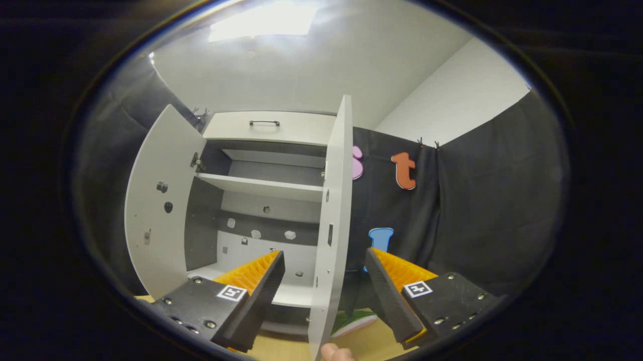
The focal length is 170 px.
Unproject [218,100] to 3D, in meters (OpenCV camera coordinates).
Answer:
(-1.141, -1.053, 1.272)

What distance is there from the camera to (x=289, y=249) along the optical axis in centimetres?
60.5

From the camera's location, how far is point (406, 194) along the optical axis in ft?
2.326

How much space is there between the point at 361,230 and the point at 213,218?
0.648 meters

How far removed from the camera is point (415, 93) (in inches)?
42.85

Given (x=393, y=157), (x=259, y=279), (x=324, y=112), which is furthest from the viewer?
(x=393, y=157)

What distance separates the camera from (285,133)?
17.51 inches

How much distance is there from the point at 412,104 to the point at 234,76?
166.6 centimetres

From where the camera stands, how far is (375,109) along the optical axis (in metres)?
1.467

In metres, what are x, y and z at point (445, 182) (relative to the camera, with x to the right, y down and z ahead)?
(0.640, -0.009, 0.662)

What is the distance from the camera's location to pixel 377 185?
72.4 centimetres

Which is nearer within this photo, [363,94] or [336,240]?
[336,240]

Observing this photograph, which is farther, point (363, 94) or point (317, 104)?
point (317, 104)

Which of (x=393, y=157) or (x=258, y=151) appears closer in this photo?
(x=258, y=151)

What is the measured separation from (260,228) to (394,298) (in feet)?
2.123

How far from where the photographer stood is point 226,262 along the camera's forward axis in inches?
21.65

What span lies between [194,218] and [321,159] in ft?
1.679

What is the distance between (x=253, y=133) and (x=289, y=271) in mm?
605

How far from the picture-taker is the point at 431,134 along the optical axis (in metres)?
0.884

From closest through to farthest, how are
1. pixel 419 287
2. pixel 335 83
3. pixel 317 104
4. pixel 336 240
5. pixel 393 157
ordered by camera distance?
pixel 419 287, pixel 336 240, pixel 393 157, pixel 335 83, pixel 317 104

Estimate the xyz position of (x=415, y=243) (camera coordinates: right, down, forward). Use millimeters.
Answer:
(445, 326, 636)

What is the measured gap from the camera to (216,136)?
16.59 inches

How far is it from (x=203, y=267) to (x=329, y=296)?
0.584 metres
